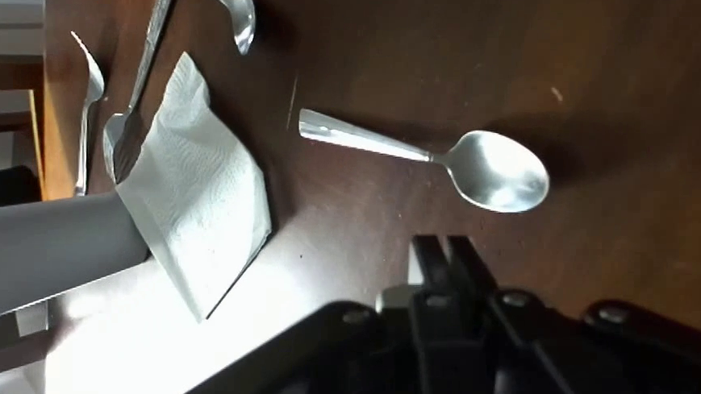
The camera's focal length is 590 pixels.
The range from the camera to the white napkin located at [210, 187] is 431mm.
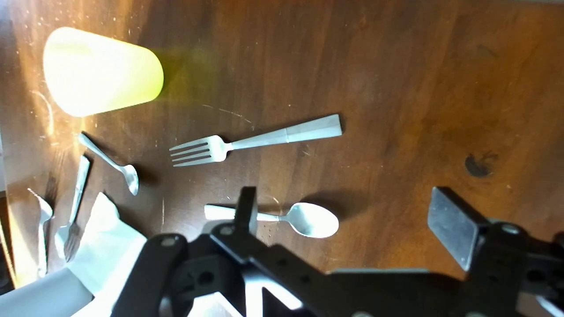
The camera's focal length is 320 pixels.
The range from the camera to the white paper located at [108, 238] is 462mm.
